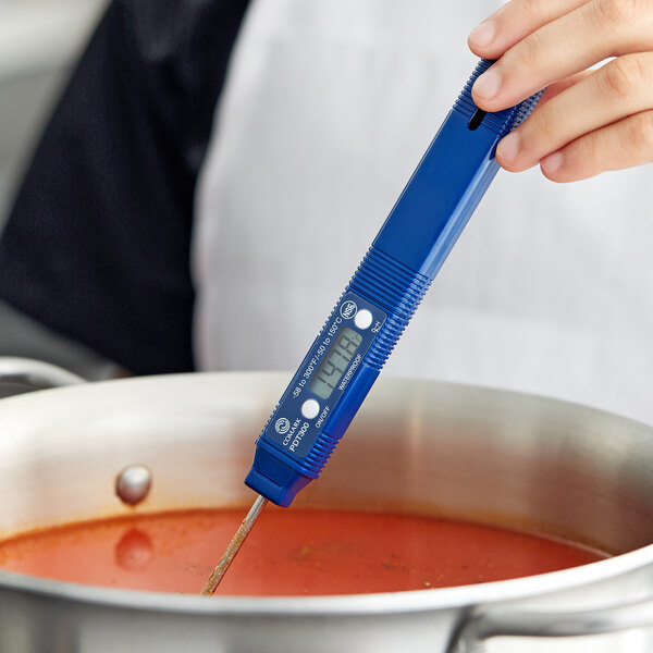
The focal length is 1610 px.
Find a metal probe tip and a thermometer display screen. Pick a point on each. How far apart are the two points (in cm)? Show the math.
Metal probe tip: at (234, 546), depth ≈ 47.9 cm
Thermometer display screen: at (335, 362), depth ≈ 46.8 cm
Offset across the image ≈ 6.3 cm
Depth offset = 47.9 − 46.8 = 1.1 cm
Straight-line distance = √(offset across the image² + depth offset²) = √(6.3² + 1.1²) = 6.4 cm
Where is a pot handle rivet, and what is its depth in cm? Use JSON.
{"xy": [133, 484], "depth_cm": 54.5}
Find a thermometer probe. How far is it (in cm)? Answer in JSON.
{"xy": [376, 304], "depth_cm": 46.6}
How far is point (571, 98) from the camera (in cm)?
48.2
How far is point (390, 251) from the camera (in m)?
0.47
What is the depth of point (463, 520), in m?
0.55
